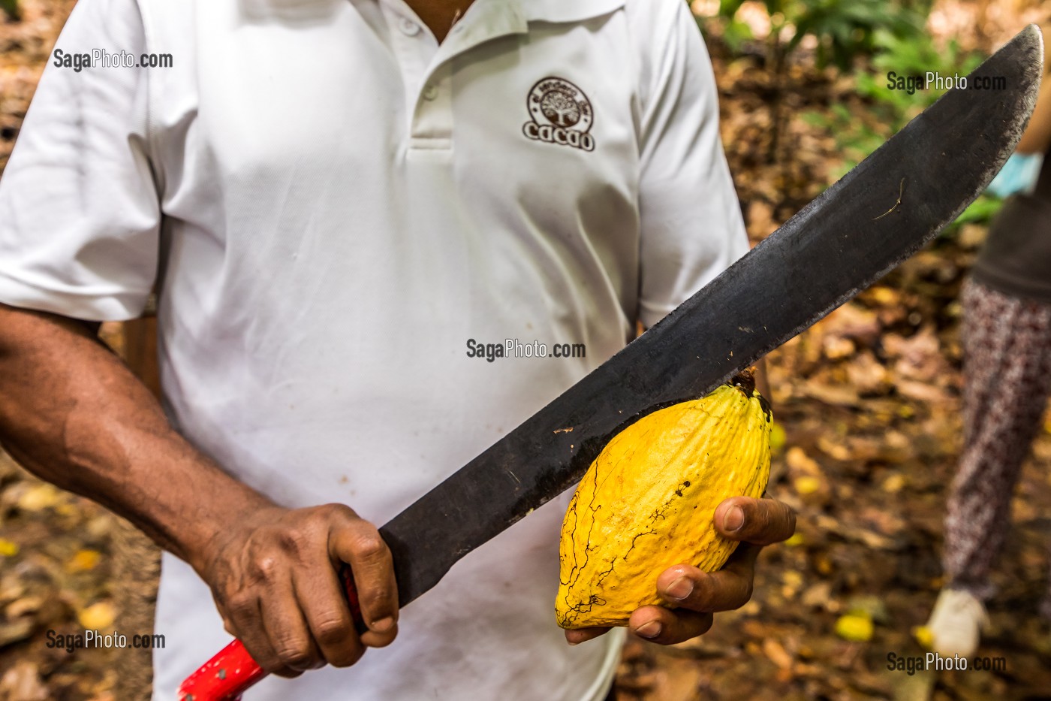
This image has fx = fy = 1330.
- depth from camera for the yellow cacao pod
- 75.2 cm
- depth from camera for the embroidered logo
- 88.3 cm
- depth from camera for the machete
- 76.9 cm
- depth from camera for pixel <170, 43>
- 82.9 cm
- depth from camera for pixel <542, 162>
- 87.8 cm
